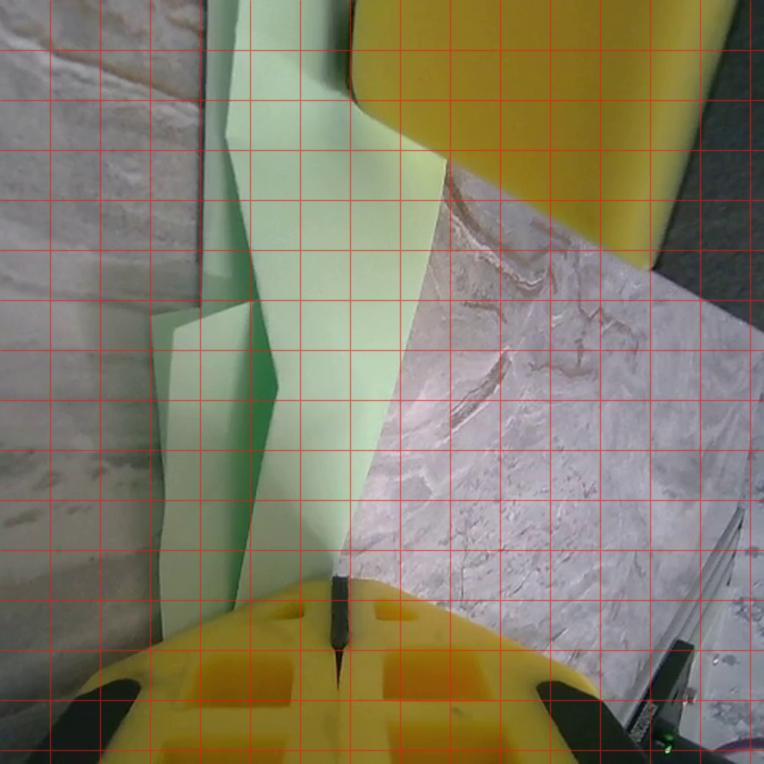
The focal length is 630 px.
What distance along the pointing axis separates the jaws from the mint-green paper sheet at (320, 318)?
0.8 centimetres
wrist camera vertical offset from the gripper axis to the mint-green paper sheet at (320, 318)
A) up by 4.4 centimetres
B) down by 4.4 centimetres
A
